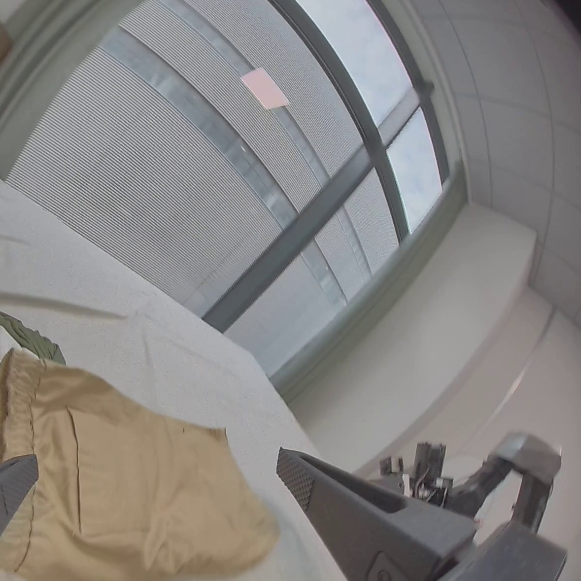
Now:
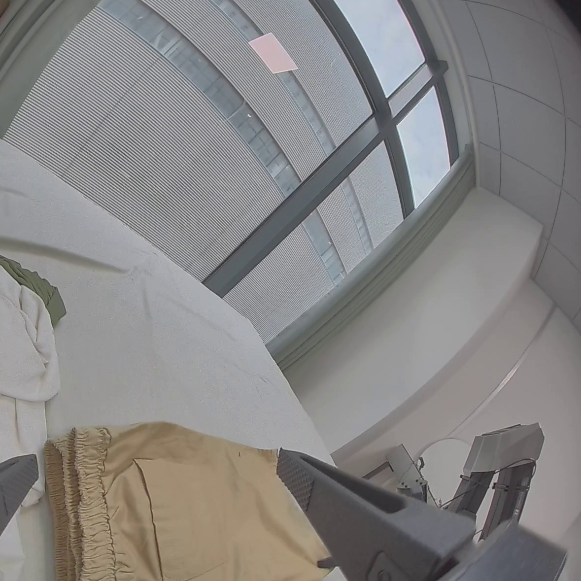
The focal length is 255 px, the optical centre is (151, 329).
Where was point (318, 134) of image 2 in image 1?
[310, 164]
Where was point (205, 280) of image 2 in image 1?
[206, 316]
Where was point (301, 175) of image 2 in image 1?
[296, 205]
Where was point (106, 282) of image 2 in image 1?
[107, 330]
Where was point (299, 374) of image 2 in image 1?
[305, 404]
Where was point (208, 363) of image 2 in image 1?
[210, 406]
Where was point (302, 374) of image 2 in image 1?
[308, 404]
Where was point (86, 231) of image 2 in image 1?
[87, 276]
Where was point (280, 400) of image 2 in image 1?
[285, 434]
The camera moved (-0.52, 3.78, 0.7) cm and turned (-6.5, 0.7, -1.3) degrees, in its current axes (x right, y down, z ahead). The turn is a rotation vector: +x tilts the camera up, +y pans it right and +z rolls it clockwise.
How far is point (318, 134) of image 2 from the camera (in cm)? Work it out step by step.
Match in image 1: (310, 164)
Lens distortion: too large to triangulate
Depth by eye ~ 104.4 cm
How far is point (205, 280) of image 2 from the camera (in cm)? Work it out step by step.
Match in image 1: (206, 316)
Lens distortion: small
Without the rotation = (206, 316) rotated by (6.5, -0.7, 1.3) degrees = (204, 288)
Disparity in y = 288 - 280 = 8 px, too small to triangulate
Depth by eye ~ 155.7 cm
